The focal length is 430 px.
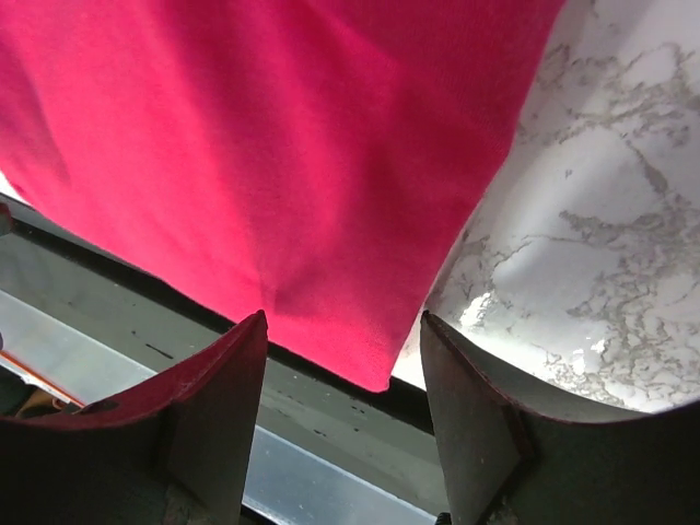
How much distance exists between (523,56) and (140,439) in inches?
3.59

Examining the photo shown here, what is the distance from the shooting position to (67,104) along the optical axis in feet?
0.457

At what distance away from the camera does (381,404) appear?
220 millimetres

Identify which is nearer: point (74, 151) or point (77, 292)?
point (74, 151)

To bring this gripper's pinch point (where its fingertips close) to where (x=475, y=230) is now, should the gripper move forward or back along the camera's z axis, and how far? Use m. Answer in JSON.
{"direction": "back", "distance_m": 0.032}

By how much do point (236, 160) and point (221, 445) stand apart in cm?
7.5

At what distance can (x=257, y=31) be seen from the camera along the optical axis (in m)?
0.095

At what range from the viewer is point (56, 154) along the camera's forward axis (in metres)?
0.162

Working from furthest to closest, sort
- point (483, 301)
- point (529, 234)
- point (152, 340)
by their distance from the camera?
point (152, 340) > point (483, 301) > point (529, 234)

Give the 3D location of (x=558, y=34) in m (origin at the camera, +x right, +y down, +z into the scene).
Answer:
(0.039, -0.042, 0.078)

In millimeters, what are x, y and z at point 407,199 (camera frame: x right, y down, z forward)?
(15, -16, 109)

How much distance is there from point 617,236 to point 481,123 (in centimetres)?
4.4

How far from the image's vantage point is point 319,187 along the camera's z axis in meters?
0.117

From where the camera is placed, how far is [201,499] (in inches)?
3.27

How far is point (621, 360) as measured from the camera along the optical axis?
127mm

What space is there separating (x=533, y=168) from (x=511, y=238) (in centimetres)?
2.2

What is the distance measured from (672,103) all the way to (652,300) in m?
0.053

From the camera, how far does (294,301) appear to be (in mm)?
153

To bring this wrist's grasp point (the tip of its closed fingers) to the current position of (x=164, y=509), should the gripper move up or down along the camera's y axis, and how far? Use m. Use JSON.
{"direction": "down", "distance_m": 0.019}

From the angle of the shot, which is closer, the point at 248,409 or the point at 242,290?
the point at 248,409

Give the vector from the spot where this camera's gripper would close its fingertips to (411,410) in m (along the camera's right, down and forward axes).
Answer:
(0.034, 0.053, 0.065)

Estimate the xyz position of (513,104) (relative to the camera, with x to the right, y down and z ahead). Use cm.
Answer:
(3.4, -3.2, 8.6)

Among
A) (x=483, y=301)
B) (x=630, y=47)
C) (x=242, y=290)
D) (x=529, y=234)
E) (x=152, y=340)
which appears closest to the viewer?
(x=630, y=47)

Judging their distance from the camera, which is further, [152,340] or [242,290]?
[152,340]

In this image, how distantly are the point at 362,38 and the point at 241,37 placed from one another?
30 mm

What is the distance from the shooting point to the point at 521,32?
7.7 centimetres

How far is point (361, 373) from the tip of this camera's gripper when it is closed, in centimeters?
2.6
